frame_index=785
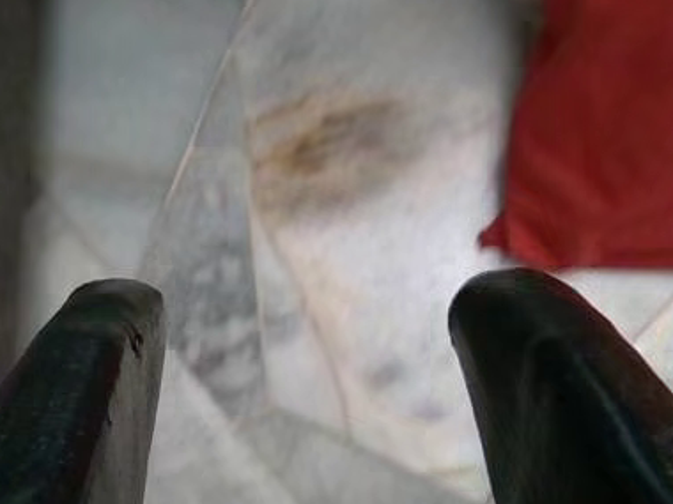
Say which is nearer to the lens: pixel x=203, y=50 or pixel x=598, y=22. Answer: pixel x=598, y=22
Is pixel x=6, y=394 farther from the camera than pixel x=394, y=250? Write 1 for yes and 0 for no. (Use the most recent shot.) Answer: 0
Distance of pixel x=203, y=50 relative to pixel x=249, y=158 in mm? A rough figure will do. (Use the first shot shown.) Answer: 123mm
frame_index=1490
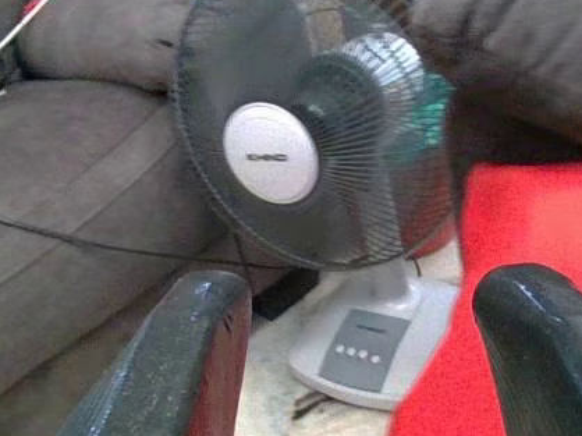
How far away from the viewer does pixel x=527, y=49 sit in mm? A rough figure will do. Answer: 301mm
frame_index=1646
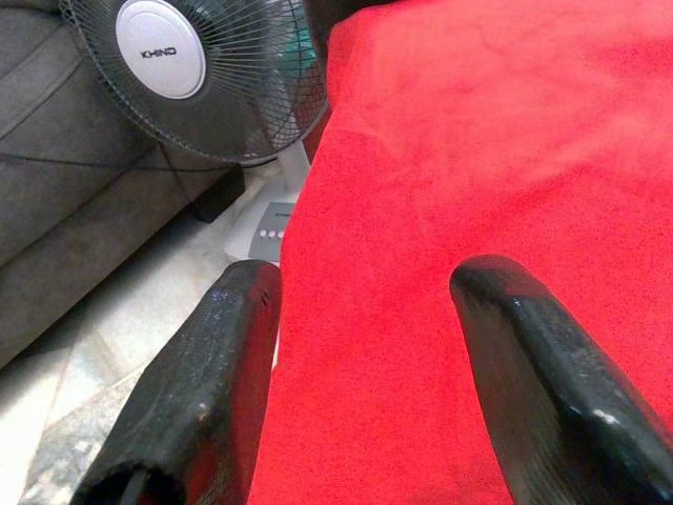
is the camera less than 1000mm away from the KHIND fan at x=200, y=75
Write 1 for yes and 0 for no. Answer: 1
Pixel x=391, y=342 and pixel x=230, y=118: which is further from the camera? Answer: pixel x=230, y=118
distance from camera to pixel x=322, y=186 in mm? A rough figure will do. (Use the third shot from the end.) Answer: 672mm
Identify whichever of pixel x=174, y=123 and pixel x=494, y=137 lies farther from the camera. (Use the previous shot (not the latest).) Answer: pixel x=174, y=123
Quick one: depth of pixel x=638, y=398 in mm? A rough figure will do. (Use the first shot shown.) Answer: 68mm
